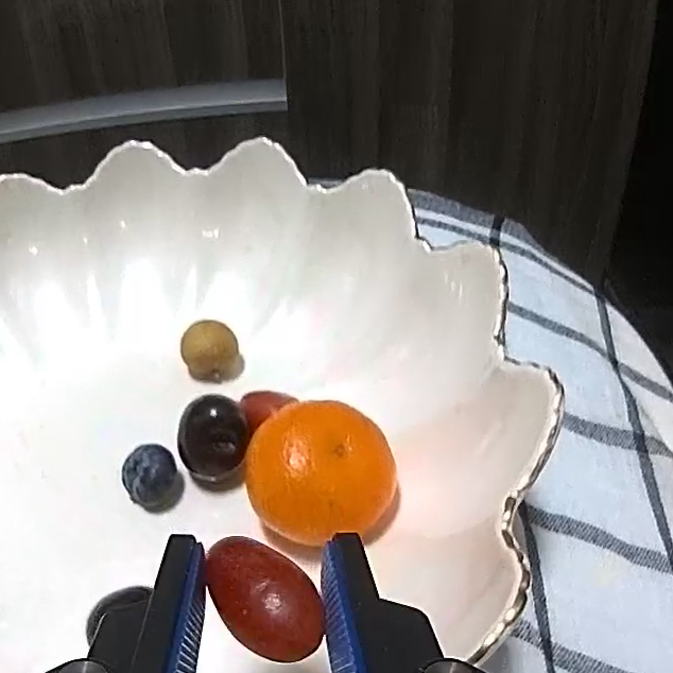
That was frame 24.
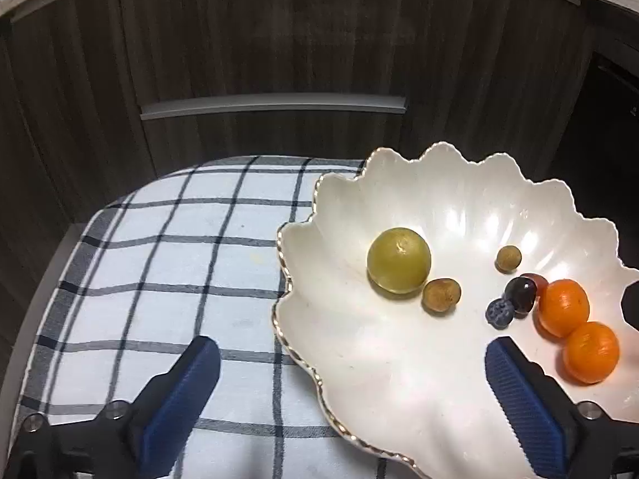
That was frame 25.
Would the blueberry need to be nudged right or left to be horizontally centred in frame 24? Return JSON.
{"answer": "right"}
